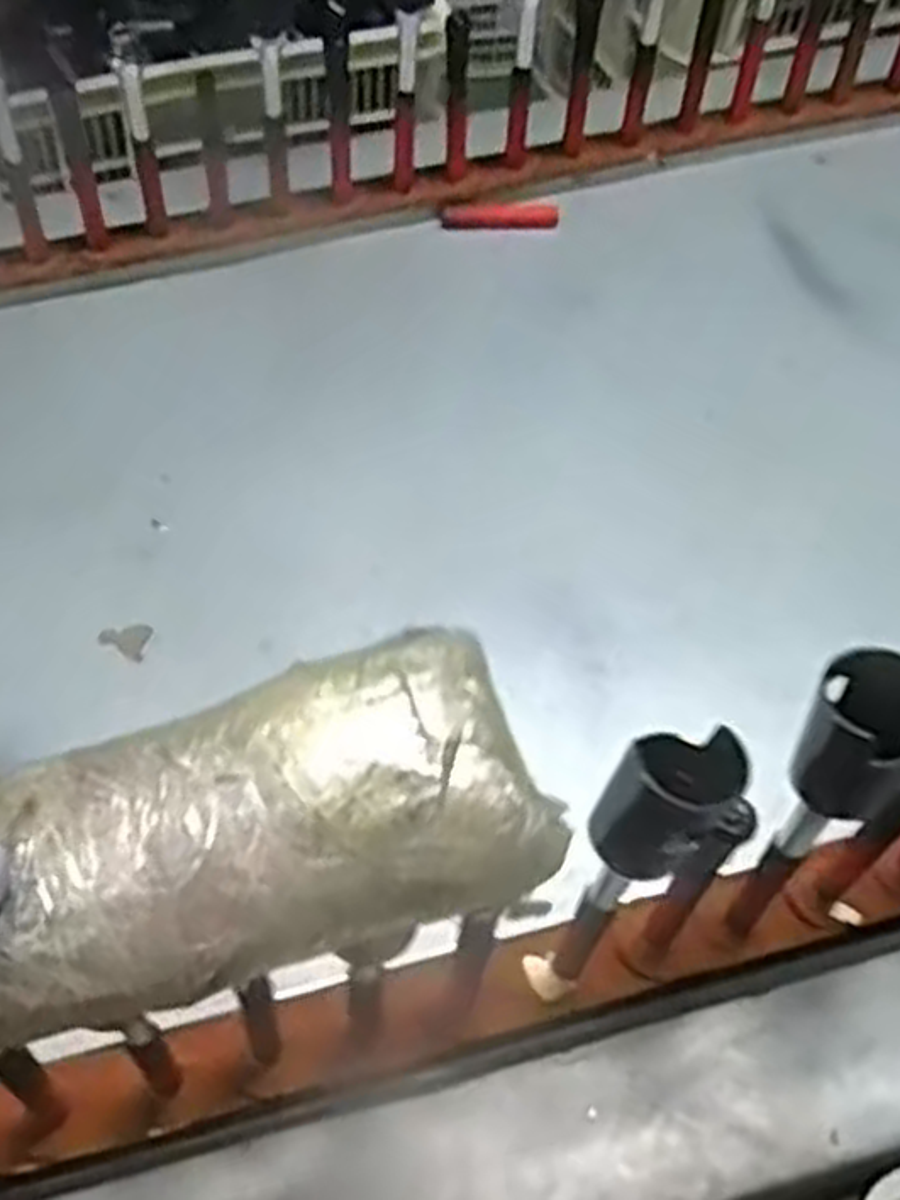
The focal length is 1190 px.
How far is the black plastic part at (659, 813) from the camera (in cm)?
46.3
